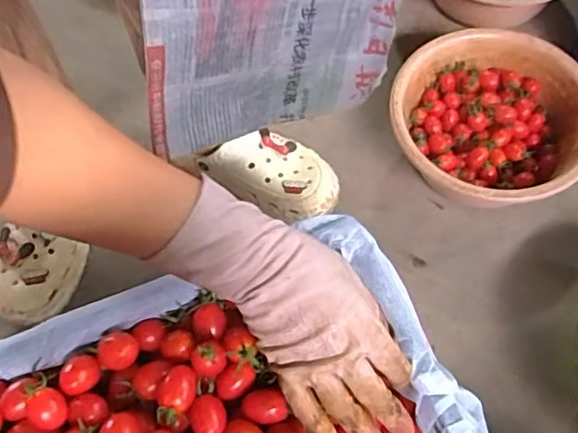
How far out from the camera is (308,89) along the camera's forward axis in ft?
1.743

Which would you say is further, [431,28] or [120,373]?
[431,28]

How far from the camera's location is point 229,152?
0.762m

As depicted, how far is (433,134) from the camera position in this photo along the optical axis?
0.797m

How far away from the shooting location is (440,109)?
0.815m

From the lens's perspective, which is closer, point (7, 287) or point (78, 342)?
point (78, 342)

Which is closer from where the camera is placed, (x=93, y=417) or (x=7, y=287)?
(x=93, y=417)

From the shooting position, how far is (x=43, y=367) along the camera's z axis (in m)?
0.439

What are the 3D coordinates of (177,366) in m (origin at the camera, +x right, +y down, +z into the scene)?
(-0.080, 0.109, 0.427)

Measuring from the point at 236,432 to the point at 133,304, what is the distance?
0.405 feet

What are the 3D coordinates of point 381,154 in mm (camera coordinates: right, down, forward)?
(135, -87, 858)

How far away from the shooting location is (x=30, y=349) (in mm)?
438

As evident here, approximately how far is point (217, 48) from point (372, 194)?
0.436m

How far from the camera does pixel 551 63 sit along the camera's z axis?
2.634 feet

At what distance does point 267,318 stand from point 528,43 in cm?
63.0

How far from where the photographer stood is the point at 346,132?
0.870m

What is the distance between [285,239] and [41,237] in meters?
0.447

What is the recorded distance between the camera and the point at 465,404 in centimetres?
41.6

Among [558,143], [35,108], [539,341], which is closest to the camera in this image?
[35,108]

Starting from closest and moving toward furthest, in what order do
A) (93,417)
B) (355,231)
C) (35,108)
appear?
(35,108) < (93,417) < (355,231)

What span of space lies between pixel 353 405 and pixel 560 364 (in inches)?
16.24

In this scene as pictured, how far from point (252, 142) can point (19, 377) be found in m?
0.424

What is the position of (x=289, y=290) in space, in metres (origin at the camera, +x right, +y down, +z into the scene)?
(0.001, 0.049, 0.387)
